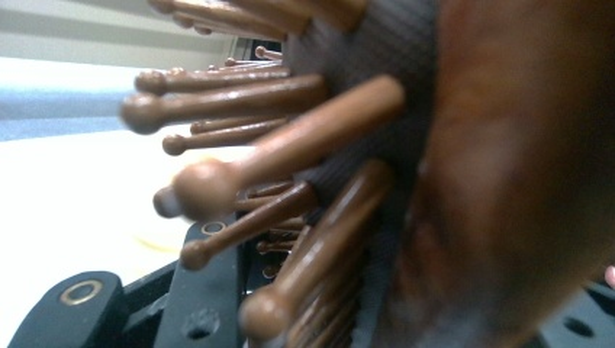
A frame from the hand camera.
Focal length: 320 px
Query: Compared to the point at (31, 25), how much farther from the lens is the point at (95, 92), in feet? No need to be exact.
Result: In this image, the point at (95, 92) is behind the point at (31, 25) by roughly 1 ft.
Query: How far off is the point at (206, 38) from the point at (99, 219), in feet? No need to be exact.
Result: Measured point to point, the point at (99, 219) and the point at (206, 38) are 5 ft apart.
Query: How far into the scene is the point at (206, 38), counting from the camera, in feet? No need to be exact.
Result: The depth of the point at (206, 38) is 5 ft.
